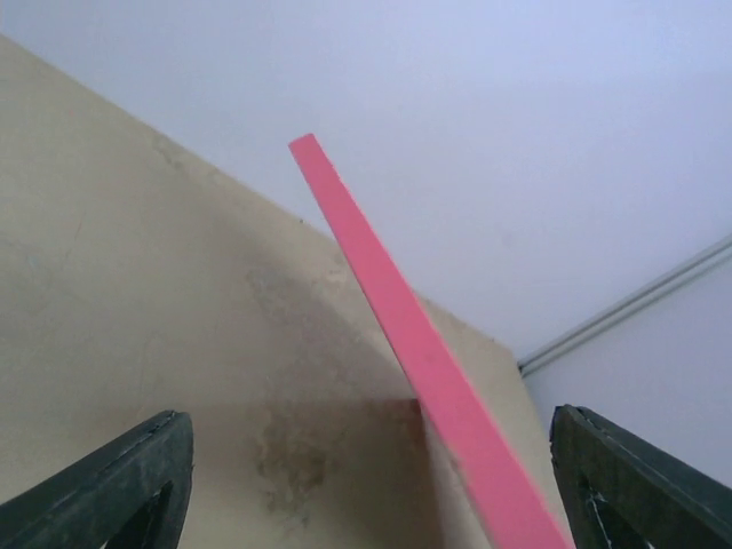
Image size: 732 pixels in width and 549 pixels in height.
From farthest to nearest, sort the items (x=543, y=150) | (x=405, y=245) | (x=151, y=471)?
(x=405, y=245) > (x=543, y=150) > (x=151, y=471)

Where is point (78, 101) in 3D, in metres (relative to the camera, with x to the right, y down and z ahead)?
(-0.335, -0.202, 0.511)

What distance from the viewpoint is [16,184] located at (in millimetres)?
392

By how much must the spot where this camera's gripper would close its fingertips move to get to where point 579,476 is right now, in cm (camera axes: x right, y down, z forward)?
(3.8, 0.4, -1.3)

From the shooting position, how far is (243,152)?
61.5 centimetres

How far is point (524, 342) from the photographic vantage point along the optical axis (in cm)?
98.0

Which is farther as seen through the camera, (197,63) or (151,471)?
(197,63)

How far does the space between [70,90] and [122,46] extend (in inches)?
3.16

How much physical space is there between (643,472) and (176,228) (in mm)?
510

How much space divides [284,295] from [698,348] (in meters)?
0.740

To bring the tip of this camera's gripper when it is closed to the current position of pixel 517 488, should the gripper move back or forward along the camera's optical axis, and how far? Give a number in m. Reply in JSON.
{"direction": "forward", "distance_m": 0.044}

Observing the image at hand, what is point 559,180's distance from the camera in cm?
69.0

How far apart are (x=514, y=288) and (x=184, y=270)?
61.1cm

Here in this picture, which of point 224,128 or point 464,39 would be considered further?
point 224,128

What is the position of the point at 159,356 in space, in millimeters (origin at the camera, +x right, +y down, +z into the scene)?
(-182, 70, 389)

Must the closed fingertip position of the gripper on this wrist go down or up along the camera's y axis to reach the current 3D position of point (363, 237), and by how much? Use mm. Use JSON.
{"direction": "up", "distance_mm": 54}

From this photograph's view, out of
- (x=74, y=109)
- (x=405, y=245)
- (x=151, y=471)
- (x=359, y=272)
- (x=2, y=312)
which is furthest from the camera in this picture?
(x=405, y=245)

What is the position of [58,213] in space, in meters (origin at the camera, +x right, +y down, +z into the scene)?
(-0.282, -0.057, 0.404)

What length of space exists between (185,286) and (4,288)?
0.152 metres

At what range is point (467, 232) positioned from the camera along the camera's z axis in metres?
0.749

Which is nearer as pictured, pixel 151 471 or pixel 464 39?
pixel 151 471

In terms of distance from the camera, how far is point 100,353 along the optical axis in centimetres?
35.4

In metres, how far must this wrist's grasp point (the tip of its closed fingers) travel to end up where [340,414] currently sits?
0.423

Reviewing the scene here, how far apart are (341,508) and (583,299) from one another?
682 millimetres

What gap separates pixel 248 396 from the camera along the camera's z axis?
1.408 feet

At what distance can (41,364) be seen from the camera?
32.0 cm

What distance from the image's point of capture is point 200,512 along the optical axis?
331mm
